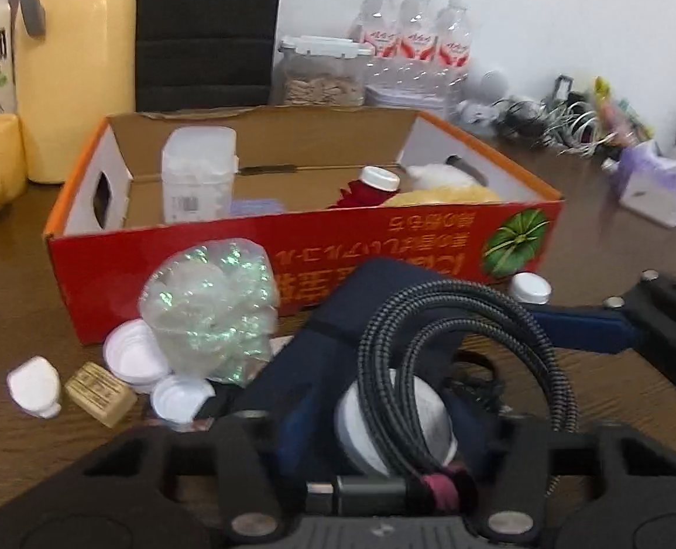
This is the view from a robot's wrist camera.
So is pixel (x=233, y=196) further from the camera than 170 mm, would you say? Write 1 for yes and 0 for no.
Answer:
1
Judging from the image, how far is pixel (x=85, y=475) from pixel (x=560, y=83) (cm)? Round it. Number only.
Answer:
90
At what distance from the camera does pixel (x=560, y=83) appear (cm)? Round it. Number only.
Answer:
71
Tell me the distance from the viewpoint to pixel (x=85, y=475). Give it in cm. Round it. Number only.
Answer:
7
